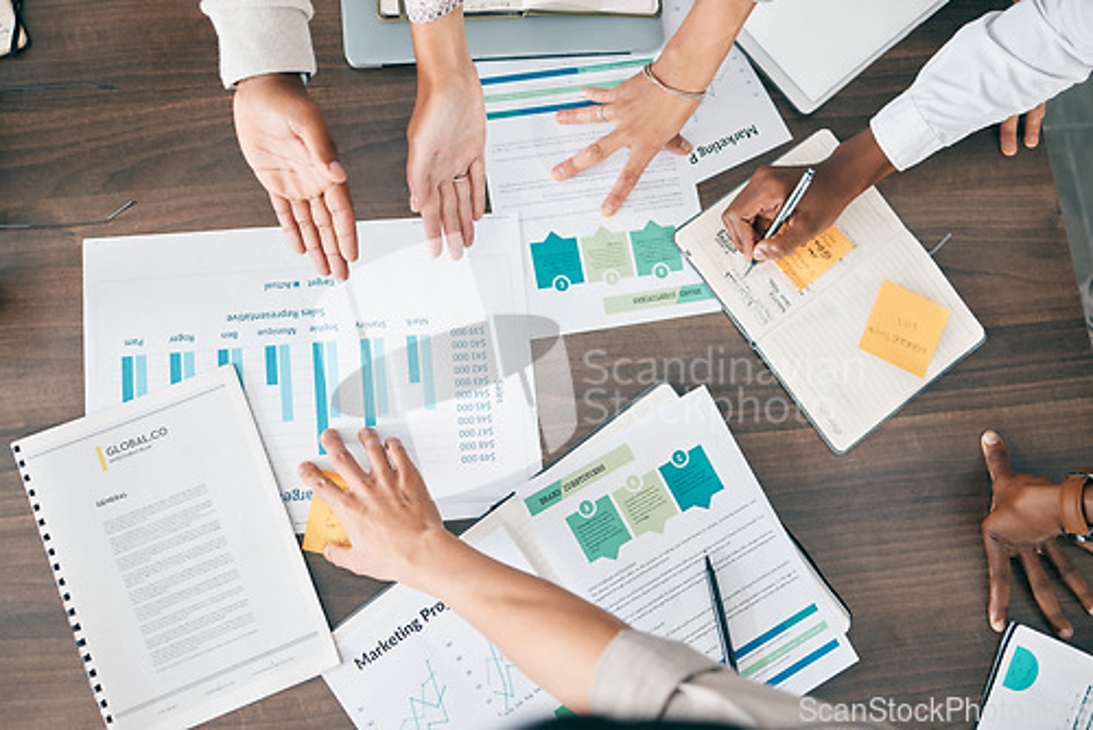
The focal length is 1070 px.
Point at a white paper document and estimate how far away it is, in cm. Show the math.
Pixel: (333, 344)
Edge pixels: (84, 296), (534, 387)
Size in pixels = sqrt((534 - 84)**2 + (387 - 296)**2) = 459 px
Physical size ~ 43.7 cm
Distance = focal length * physical size / size in pixels = 1070 * 43.7 / 459 = 101.9 cm
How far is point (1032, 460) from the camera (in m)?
1.050
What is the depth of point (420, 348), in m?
1.022
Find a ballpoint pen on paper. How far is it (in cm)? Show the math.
Pixel: (720, 615)
Edge pixels: (707, 556), (733, 667)
Size in pixels = sqrt((733 - 707)**2 + (667 - 556)**2) = 114 px
Physical size ~ 10.5 cm
Distance = focal length * physical size / size in pixels = 1070 * 10.5 / 114 = 98.6 cm
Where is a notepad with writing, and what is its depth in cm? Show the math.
Pixel: (840, 311)
Edge pixels: (704, 210), (934, 379)
Size in pixels = sqrt((934 - 704)**2 + (379 - 210)**2) = 285 px
Physical size ~ 27.8 cm
Distance = focal length * physical size / size in pixels = 1070 * 27.8 / 285 = 104.4 cm
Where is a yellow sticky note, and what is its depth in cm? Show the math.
Pixel: (903, 328)
Edge pixels: (886, 283), (923, 377)
Size in pixels = sqrt((923 - 886)**2 + (377 - 283)**2) = 101 px
Physical size ~ 9.9 cm
Distance = focal length * physical size / size in pixels = 1070 * 9.9 / 101 = 104.9 cm
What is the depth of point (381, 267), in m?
1.030
